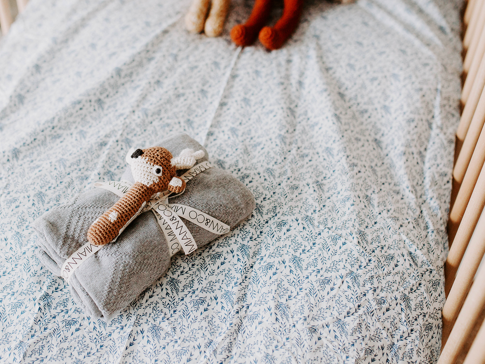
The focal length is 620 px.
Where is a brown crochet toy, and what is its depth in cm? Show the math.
Pixel: (143, 188)
Edge pixels: (90, 243), (183, 149)
Span in pixels = √((183 - 90)² + (243 - 149)²) = 132 px
Real span ≈ 13.8 cm
Distance = focal length · real span / span in pixels = 620 · 13.8 / 132 = 64.8 cm
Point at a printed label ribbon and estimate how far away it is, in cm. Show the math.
Pixel: (162, 218)
Edge pixels: (62, 264), (212, 216)
Span in pixels = √((212 - 62)² + (264 - 216)²) = 157 px
Real span ≈ 16.5 cm
Distance = focal length · real span / span in pixels = 620 · 16.5 / 157 = 65.2 cm
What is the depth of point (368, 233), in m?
0.675
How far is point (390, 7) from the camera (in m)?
0.971
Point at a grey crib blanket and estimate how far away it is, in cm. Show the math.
Pixel: (137, 239)
Edge pixels: (57, 274), (240, 182)
Span in pixels = √((240 - 57)² + (274 - 182)²) = 205 px
Real span ≈ 21.0 cm
Distance = focal length · real span / span in pixels = 620 · 21.0 / 205 = 63.5 cm
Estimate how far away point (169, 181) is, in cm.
65.3
